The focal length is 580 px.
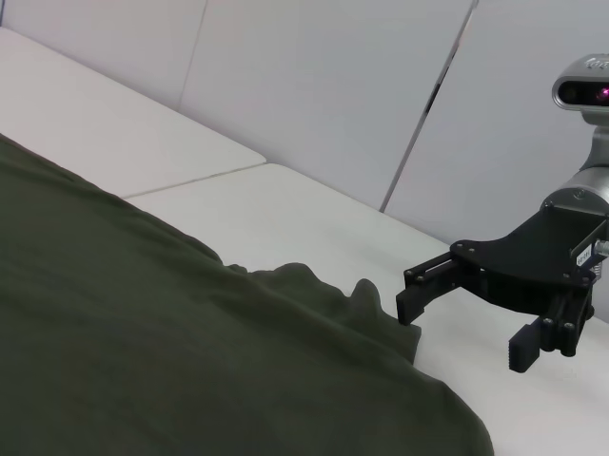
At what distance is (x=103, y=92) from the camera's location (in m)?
0.885

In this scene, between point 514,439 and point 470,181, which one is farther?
point 470,181

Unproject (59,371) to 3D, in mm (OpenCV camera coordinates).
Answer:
(-139, 82, 341)

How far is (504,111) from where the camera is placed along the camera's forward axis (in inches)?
30.35

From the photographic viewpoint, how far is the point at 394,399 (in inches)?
16.86

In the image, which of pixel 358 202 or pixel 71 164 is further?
pixel 358 202

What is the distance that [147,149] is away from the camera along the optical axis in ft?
2.398

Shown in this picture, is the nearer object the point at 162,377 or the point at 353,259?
the point at 162,377

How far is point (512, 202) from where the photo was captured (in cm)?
79.6

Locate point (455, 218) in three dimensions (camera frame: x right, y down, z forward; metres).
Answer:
(0.225, -0.018, 0.830)

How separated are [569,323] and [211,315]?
0.245 m

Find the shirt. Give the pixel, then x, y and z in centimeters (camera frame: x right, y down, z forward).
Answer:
[144,333], at (-10.5, 7.0, 39.7)

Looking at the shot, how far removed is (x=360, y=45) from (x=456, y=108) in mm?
162

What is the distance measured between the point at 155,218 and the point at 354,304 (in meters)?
0.204

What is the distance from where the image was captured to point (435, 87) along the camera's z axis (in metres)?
0.800

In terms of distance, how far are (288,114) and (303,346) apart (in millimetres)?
513

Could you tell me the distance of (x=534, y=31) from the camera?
2.406 feet

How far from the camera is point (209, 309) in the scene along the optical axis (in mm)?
446
